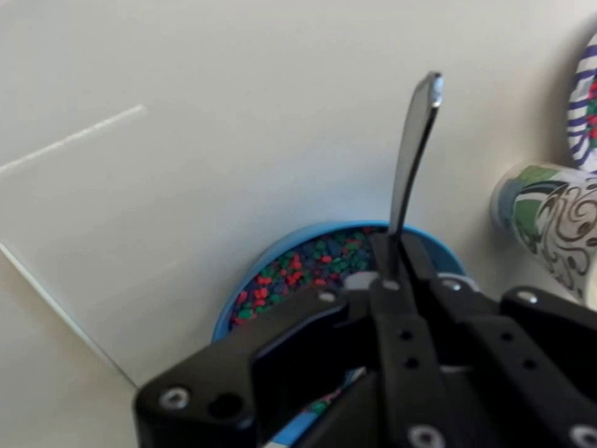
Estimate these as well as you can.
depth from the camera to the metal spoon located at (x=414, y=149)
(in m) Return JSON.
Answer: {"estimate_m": 0.137}
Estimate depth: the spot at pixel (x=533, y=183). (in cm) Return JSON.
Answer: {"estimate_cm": 30.9}
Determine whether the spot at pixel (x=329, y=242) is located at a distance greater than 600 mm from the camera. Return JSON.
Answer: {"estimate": false}
